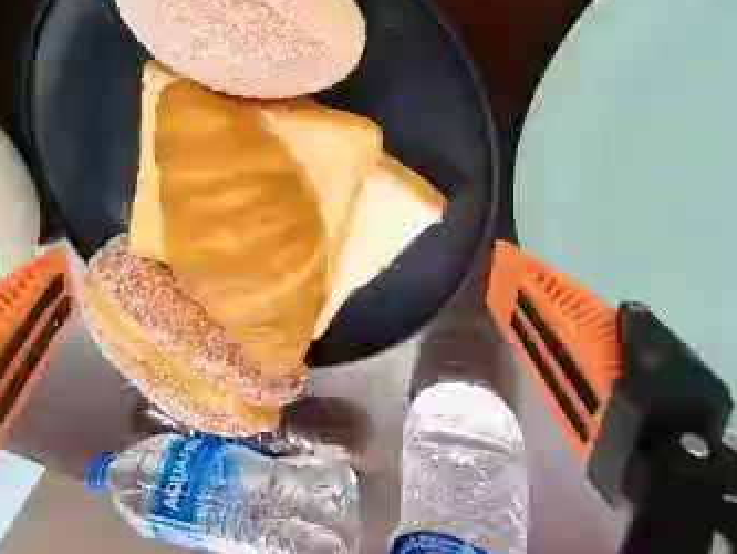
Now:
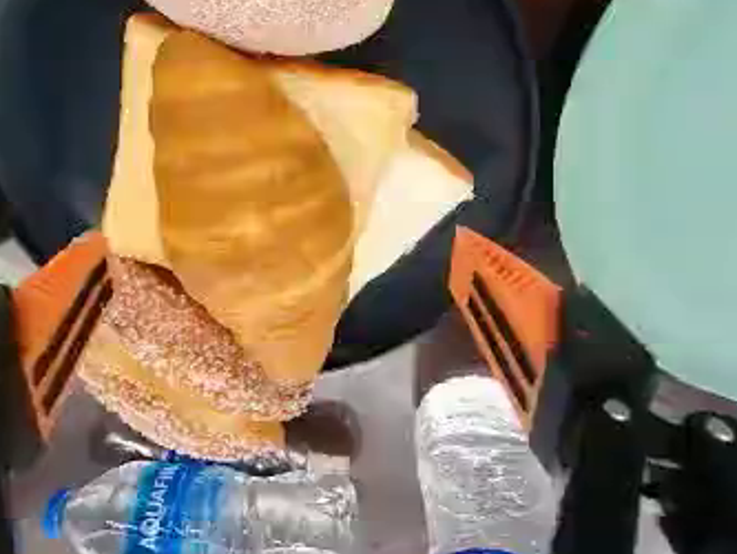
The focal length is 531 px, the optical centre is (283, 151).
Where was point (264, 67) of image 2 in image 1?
[246, 109]
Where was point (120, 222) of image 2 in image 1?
[139, 230]
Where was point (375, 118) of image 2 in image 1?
[344, 150]
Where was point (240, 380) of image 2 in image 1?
[235, 367]
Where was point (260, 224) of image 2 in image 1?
[237, 240]
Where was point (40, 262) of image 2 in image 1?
[86, 257]
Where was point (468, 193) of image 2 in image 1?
[441, 214]
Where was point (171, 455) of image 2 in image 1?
[198, 431]
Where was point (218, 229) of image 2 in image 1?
[205, 242]
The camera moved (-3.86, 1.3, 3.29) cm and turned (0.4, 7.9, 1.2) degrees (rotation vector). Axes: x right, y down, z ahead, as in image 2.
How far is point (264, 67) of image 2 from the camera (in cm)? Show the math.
Match in image 1: (246, 109)
Lens distortion: small
With the camera's turn undone = (246, 109) rotated by (-0.4, -7.9, -1.2) degrees = (170, 114)
Disparity in x = 170 - 264 = -94 px
Pixels from centre = 170 - 283 = -113 px
Depth = (focal length * move right - pixels from centre * move ahead) / disparity = (531 * (-3.86) - (-113) * 3.29) / (-94) = (-2049.66 - (-371.77)) / (-94) = -1677.89 / (-94) = 17.8 cm
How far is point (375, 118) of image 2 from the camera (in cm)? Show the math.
Match in image 1: (344, 150)
Lens distortion: small
With the camera's turn undone = (344, 150) rotated by (-0.4, -7.9, -1.2) degrees = (271, 153)
Disparity in x = 271 - 375 = -104 px
Pixels from centre = 271 - 283 = -12 px
Depth = (focal length * move right - pixels from centre * move ahead) / disparity = (531 * (-3.86) - (-12) * 3.29) / (-104) = (-2049.66 - (-39.48)) / (-104) = -2010.18 / (-104) = 19.3 cm
